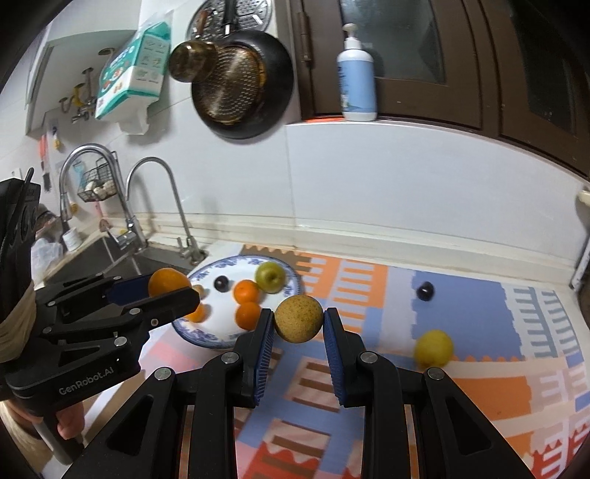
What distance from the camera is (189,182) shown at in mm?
508

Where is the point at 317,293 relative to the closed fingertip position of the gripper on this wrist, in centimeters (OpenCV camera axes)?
(2.9, 2.7, 22.4)

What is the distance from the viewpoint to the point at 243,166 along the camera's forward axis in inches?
17.07

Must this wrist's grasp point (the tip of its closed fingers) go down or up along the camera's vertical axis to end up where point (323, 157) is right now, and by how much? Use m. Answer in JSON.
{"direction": "up", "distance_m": 0.204}

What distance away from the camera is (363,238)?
1.350 feet

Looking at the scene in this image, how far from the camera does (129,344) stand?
0.259 feet

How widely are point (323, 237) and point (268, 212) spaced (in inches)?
5.18

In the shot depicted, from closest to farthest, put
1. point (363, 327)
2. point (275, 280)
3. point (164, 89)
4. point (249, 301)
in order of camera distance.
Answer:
point (363, 327)
point (249, 301)
point (275, 280)
point (164, 89)

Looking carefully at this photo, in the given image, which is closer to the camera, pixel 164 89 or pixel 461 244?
pixel 461 244

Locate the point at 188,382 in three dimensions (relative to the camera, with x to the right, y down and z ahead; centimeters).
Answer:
(-4.0, 4.7, 6.6)

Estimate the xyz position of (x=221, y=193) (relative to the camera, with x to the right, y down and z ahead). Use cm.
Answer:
(-17.7, -13.8, 49.2)

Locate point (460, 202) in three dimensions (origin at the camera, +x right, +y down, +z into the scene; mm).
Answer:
(281, -90, 315)

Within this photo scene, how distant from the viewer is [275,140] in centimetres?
38.1

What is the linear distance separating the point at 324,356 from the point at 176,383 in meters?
0.22

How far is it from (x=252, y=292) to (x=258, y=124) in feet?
0.94

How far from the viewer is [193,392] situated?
6.1 cm

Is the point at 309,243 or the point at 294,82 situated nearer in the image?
the point at 294,82

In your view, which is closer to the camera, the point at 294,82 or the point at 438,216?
the point at 294,82

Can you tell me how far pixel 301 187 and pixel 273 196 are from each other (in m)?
0.07

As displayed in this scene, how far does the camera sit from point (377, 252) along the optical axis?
0.41m

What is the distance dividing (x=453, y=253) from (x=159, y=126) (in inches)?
28.87

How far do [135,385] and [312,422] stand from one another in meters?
0.24

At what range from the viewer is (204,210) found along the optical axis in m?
0.54

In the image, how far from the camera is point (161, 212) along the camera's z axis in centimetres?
61.4

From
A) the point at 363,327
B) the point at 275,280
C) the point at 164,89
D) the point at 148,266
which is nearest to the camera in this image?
the point at 363,327

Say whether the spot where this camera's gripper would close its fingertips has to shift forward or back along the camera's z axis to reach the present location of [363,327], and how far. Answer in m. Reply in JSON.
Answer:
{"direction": "forward", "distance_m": 0.159}

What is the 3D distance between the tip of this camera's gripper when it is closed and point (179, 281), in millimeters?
89
